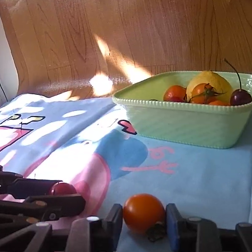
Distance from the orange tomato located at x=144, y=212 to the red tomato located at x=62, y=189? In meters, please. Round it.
0.08 m
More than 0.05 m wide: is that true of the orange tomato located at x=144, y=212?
no
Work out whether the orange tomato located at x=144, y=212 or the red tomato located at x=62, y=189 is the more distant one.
the red tomato
